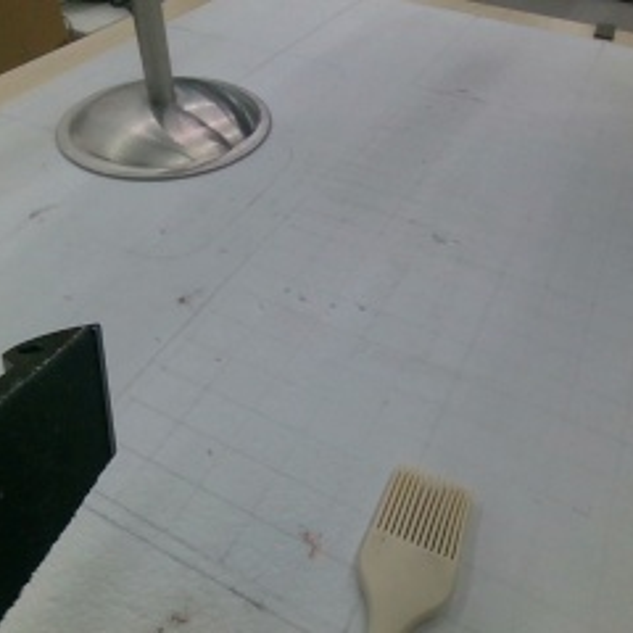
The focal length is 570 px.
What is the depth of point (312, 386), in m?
0.25
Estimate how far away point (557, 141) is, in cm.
41.5
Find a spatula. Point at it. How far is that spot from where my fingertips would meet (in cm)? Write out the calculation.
Where the fingertips would meet: pixel (376, 353), depth ≈ 11.4 cm
Spatula: pixel (410, 552), depth ≈ 19.5 cm
Forward = object depth - fingertip depth = 19.5 - 11.4 = 8.1 cm
Right of the fingertips ≈ 1.9 cm
Down from the fingertips ≈ 7.3 cm
Distance = √(forward² + right² + down²) = √(8.1² + 1.9² + 7.3²) = 11.1 cm
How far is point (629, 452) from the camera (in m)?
0.23
